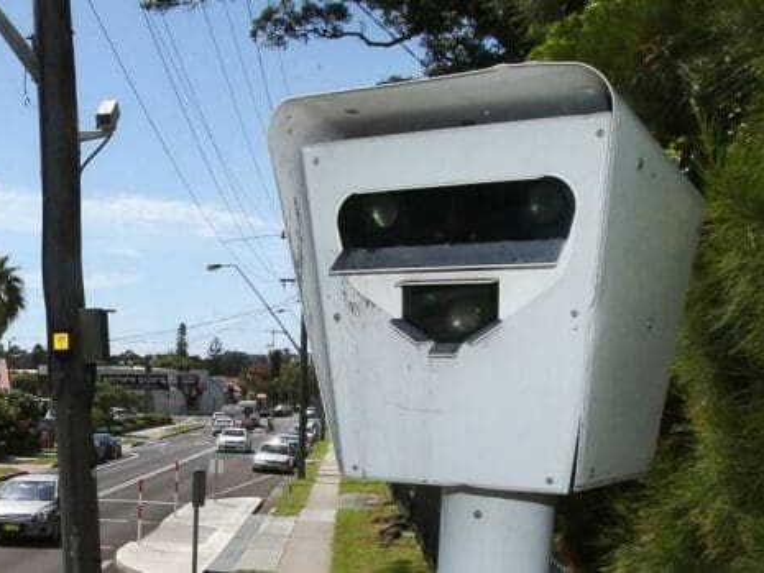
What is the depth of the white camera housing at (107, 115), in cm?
1104.7
